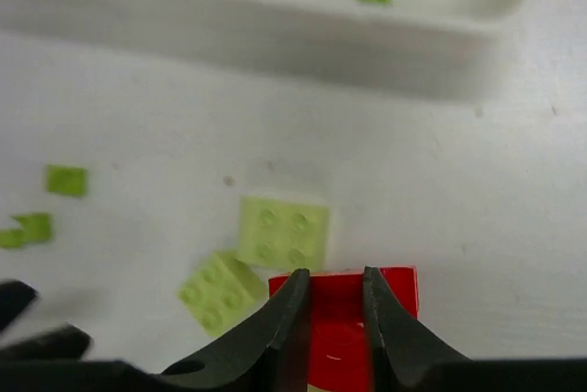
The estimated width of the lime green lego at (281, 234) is 4 cm.
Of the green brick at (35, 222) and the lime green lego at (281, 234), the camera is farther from the green brick.
